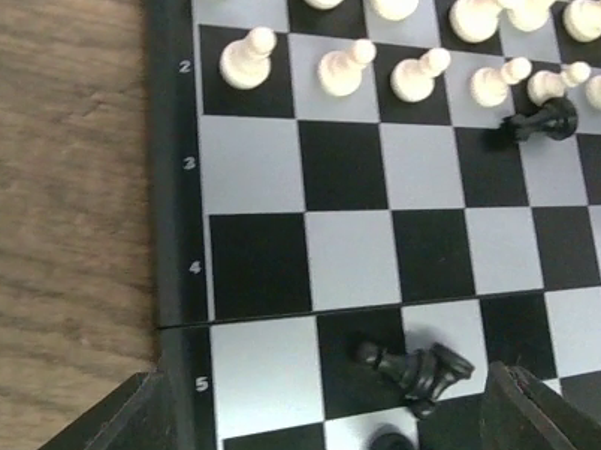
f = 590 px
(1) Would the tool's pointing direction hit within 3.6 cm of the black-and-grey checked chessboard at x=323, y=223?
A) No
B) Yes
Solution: B
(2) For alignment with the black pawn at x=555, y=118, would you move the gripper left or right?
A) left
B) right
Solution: B
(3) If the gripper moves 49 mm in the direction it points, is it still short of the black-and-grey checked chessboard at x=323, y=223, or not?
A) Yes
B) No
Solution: A
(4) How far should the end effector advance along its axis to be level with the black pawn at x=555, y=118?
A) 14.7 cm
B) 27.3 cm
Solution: A
